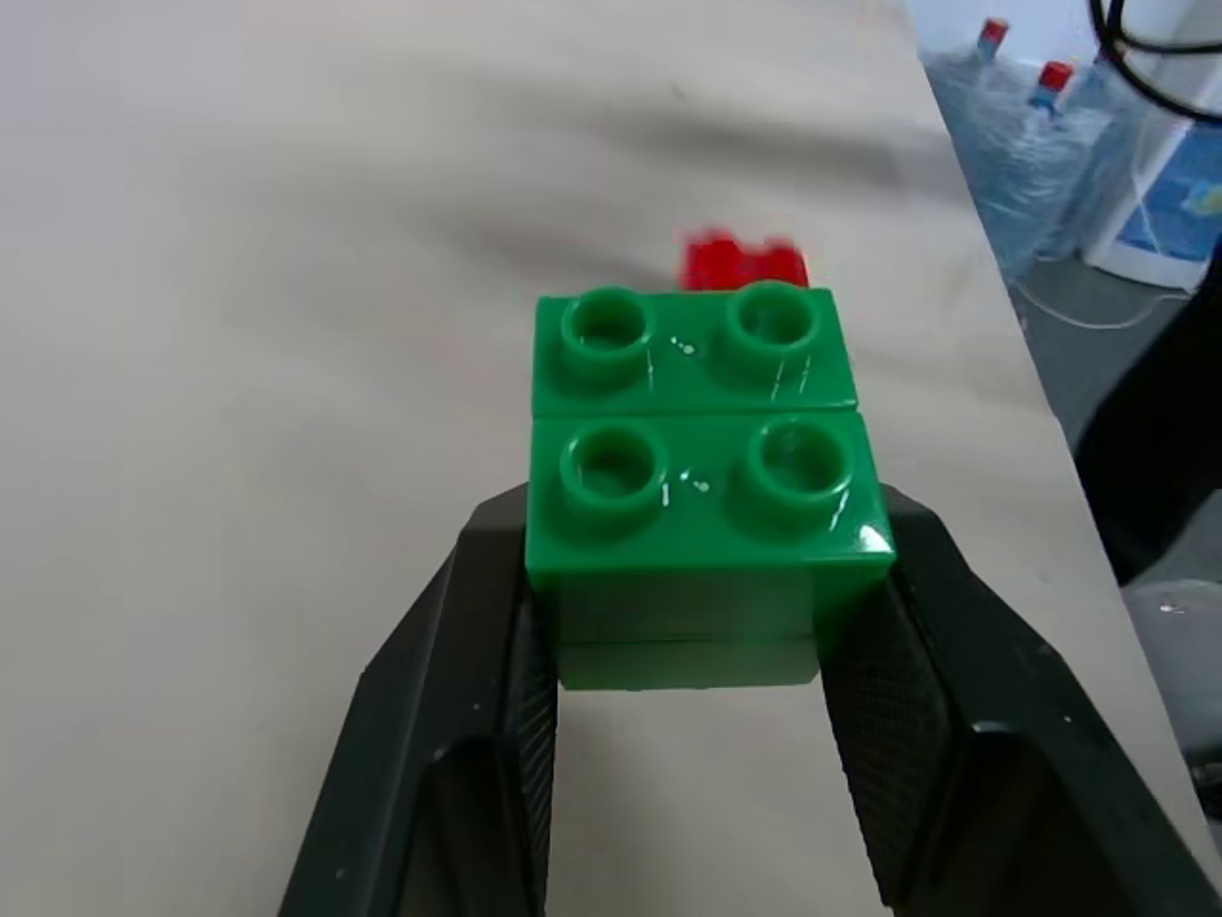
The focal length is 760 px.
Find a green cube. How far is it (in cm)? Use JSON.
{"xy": [695, 478], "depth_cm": 7.3}
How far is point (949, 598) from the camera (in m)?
0.07
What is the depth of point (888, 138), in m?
0.35
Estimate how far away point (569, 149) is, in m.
0.30
